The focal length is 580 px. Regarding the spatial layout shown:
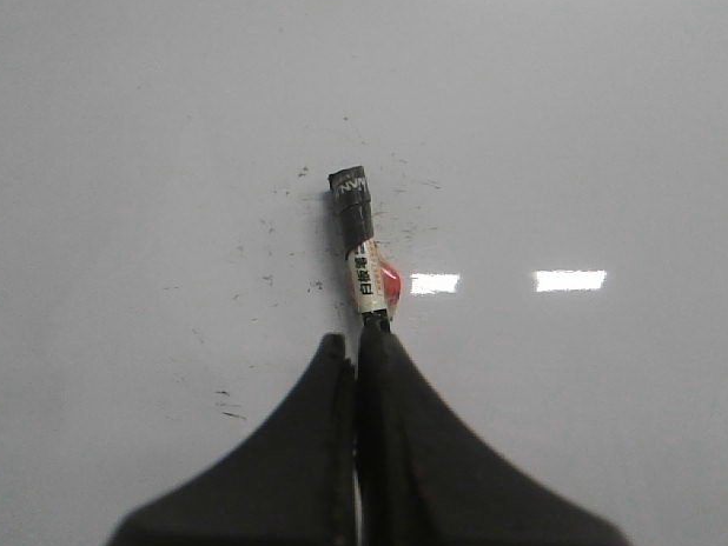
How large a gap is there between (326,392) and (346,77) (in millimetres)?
286

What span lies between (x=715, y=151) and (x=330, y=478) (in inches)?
14.04

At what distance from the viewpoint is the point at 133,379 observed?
33.6cm

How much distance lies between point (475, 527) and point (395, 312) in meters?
0.276

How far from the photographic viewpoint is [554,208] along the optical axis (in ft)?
1.111

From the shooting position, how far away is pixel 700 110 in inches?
13.45

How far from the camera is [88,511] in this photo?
0.334m

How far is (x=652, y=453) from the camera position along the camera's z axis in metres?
0.328

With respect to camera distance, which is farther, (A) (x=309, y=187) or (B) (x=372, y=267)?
(A) (x=309, y=187)

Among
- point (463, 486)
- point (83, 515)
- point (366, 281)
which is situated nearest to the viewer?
point (463, 486)

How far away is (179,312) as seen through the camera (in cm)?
33.6

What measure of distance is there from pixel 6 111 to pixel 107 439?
8.13 inches

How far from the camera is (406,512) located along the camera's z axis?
0.070 m

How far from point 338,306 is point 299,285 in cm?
2.6

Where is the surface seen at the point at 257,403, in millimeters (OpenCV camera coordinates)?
(-61, 74, 334)

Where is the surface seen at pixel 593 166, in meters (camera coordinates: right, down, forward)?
(0.135, -0.063, 0.340)

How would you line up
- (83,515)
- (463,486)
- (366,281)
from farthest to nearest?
(83,515), (366,281), (463,486)

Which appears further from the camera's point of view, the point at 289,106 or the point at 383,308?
the point at 289,106

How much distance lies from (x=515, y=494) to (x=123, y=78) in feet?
1.171

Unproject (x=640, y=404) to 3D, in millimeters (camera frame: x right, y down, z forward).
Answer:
(154, 73, 330)

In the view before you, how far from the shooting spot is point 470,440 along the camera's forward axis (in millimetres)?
81

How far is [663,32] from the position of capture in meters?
0.345

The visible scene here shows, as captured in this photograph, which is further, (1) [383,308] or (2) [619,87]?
(2) [619,87]
